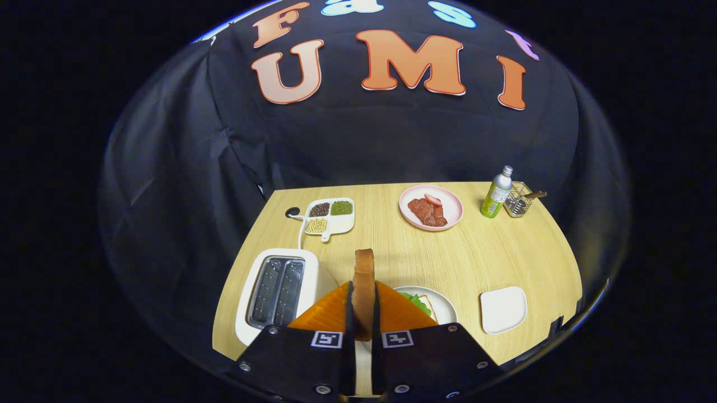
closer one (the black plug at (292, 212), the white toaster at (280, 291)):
The white toaster
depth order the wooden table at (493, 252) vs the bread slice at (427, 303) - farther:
The wooden table
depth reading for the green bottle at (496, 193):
43 centimeters
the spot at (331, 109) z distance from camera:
59 centimeters
